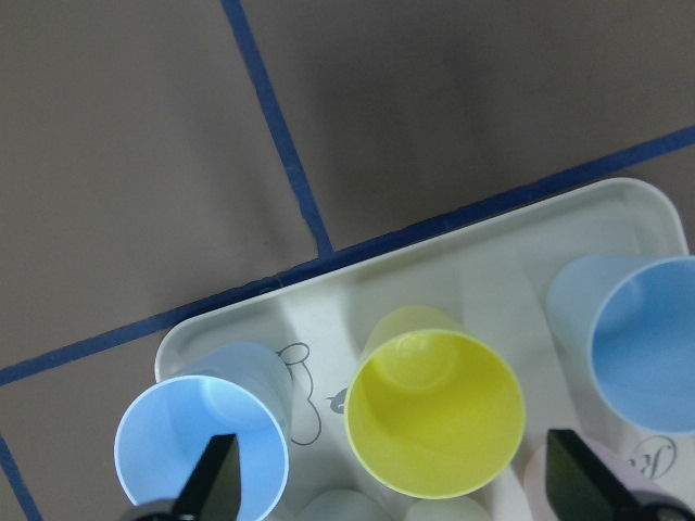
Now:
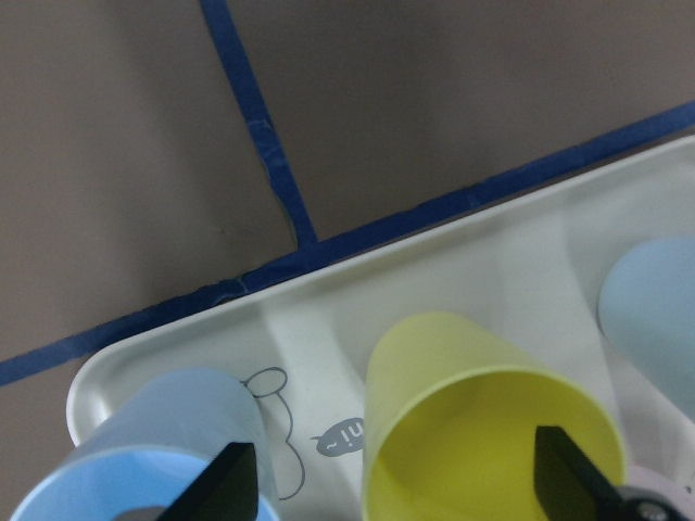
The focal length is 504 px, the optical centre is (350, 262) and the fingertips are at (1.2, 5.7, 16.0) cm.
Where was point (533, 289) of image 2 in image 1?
[495, 291]
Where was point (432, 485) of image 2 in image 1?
[407, 428]
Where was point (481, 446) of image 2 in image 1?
[448, 405]
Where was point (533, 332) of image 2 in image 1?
[496, 325]
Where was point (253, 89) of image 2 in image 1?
[290, 145]
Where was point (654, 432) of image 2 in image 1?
[598, 409]
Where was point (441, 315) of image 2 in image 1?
[422, 308]
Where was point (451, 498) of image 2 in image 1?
[420, 437]
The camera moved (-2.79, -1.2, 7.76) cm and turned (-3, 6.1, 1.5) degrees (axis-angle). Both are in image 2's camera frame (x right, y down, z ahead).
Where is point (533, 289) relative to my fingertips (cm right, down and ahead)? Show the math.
In image 1: (495, 291)
Lens distortion: small
Corrected for the turn = (495, 291) rotated by (3, -6.1, -1.5) degrees = (439, 261)
Shift in x = 439 - 533 = -94 px
Pixels from centre = 439 - 350 = 89 px
Depth = (focal length * move right - pixels from centre * move ahead) / shift = (504 * (-2.79) - 89 * 7.76) / (-94) = (-1406.16 - 690.64) / (-94) = -2096.8 / (-94) = 22.3 cm
Right of the camera = (x - centre x) * depth / focal length = (533 - 350) * 22.3 / 504 = 8.1 cm
Down from the camera = (y - centre y) * depth / focal length = (289 - 262) * 22.3 / 504 = 1.2 cm
From the fingertips = (right, down, depth) - fingertips = (8.1, 1.2, 22.3) - (1.2, 5.7, 16.0) = (6.9, -4.5, 6.3) cm
Is that point where the fingertips would close? no
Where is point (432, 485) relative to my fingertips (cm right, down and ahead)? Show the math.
In image 1: (407, 428)
Lens distortion: small
Corrected for the turn = (407, 428) rotated by (3, -6.1, -1.5) degrees = (357, 397)
Shift in y = 397 - 485 = -88 px
Pixels from centre = 397 - 262 = 135 px
Depth = (focal length * move down - pixels from centre * move ahead) / shift = (504 * (-1.2) - 135 * 7.76) / (-88) = (-604.8 - 1047.6) / (-88) = -1652.4 / (-88) = 18.8 cm
Right of the camera = (x - centre x) * depth / focal length = (432 - 350) * 18.8 / 504 = 3.1 cm
Down from the camera = (y - centre y) * depth / focal length = (485 - 262) * 18.8 / 504 = 8.3 cm
From the fingertips = (right, down, depth) - fingertips = (3.1, 8.3, 18.8) - (1.2, 5.7, 16.0) = (1.9, 2.6, 2.8) cm
Is that point where the fingertips would close? no
